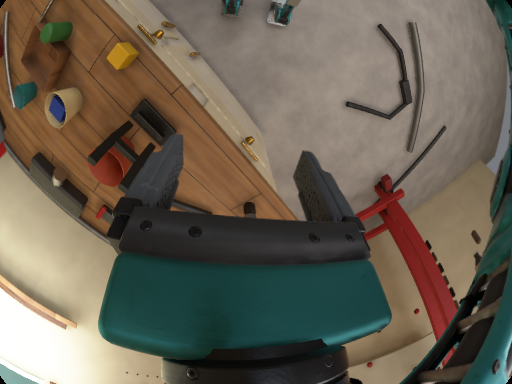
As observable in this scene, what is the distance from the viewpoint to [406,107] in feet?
3.926

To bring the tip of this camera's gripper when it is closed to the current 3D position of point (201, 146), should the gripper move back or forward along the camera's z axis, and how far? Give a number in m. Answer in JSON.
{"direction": "forward", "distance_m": 0.309}

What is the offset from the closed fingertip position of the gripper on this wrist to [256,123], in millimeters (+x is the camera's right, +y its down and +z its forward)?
(15, -457, 1139)

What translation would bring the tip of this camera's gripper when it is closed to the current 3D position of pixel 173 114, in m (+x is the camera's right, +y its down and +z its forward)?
(-0.184, -0.154, 0.244)

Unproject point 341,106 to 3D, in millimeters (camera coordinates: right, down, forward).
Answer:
(639, -639, 1222)

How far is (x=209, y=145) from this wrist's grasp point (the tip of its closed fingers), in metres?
0.339

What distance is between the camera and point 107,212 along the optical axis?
21.64 inches

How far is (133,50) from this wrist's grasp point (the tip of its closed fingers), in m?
0.384

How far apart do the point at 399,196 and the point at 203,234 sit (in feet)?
6.733

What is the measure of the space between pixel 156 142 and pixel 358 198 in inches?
79.91

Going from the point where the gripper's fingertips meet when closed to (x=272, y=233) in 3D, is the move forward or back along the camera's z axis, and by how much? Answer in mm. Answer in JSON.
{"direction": "back", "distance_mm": 84}

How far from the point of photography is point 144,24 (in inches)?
15.63

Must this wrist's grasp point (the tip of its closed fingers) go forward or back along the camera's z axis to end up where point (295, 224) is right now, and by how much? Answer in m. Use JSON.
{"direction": "back", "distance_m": 0.079}

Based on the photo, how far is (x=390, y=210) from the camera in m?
1.522

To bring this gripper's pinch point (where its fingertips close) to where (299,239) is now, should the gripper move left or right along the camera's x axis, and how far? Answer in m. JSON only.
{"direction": "right", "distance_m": 0.027}

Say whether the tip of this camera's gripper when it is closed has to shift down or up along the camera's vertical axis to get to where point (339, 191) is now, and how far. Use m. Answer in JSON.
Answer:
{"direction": "down", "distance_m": 0.028}

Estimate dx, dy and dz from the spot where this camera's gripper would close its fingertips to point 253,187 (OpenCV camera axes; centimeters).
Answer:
(0.4, 1.5, 41.2)

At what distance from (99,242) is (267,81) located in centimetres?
226.7

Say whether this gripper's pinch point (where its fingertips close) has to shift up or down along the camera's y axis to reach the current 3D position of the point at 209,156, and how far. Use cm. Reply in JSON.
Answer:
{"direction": "up", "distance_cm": 6.4}

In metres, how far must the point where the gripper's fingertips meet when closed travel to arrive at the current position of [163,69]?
0.351
